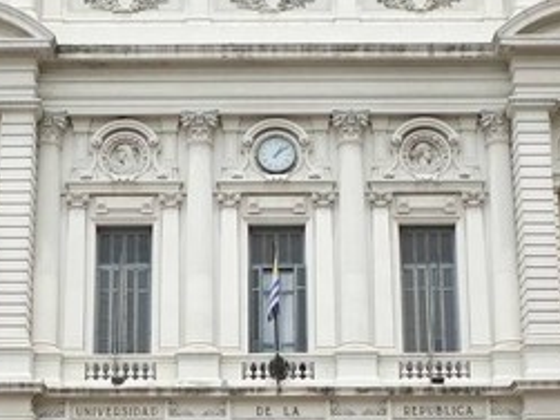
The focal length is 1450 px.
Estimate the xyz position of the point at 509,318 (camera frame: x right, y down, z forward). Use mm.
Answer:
(5016, 2366, 31781)

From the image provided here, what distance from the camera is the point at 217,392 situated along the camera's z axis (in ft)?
101

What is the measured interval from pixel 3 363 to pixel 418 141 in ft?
34.9

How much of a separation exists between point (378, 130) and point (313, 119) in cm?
150

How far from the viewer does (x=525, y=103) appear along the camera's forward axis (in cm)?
3283

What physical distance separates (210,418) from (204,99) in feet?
24.3

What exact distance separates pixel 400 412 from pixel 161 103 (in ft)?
29.1

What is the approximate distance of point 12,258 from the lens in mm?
31574

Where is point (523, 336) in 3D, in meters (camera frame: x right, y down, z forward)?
(5.26, 2.73, 31.45)

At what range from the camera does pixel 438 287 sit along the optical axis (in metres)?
32.7

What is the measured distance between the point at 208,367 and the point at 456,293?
5.86 m

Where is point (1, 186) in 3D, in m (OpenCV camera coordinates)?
(-6.17, -0.52, 32.18)

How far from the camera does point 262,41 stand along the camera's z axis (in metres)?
33.9

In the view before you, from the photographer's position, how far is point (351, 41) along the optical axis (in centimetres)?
3373

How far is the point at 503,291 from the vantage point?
32.0 metres

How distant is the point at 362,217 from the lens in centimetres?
3259

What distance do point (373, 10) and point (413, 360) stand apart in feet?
27.9

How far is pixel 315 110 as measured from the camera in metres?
33.3
